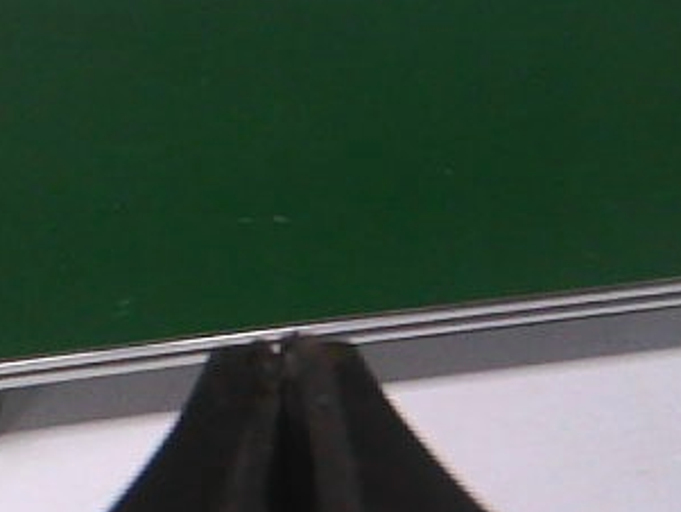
Q1. closer one? point column 354, row 490 / point column 618, row 408
[A] point column 618, row 408
[B] point column 354, row 490
A1. [B]

Q2. closer one? point column 225, row 359 / point column 485, row 454
[A] point column 485, row 454
[B] point column 225, row 359
A2. [B]

Q3. closer one? point column 526, row 336 / point column 154, row 467
[A] point column 526, row 336
[B] point column 154, row 467
A3. [B]

Q4. Guess how far point column 161, row 372 is from the lens.
[A] 41.8cm
[B] 23.2cm
A4. [A]

Q5. How far is point column 485, row 454 to point column 354, row 490?
[A] 60.9cm
[B] 34.0cm
[C] 19.0cm
A5. [B]

